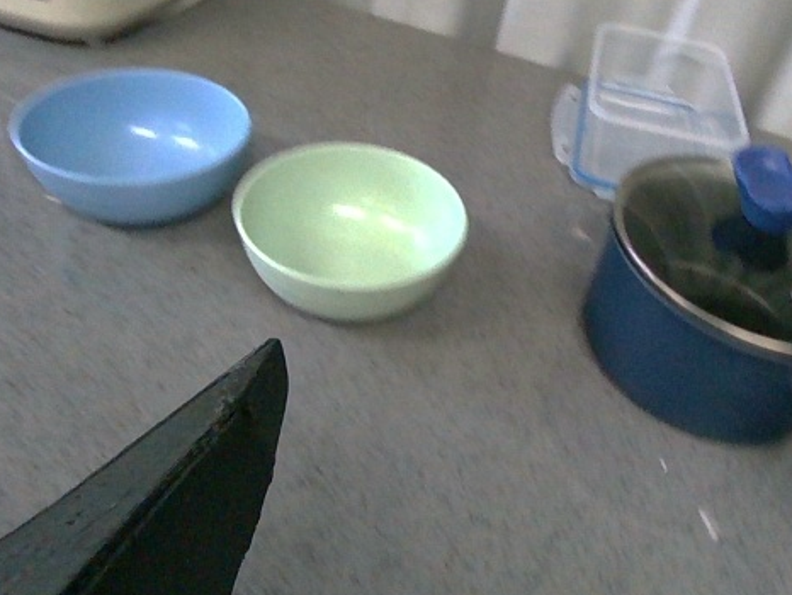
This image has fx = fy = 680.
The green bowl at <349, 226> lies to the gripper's left.
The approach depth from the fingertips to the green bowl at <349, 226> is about 12.3 inches.
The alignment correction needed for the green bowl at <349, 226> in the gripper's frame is 4.3 inches to the left and 6.7 inches down.
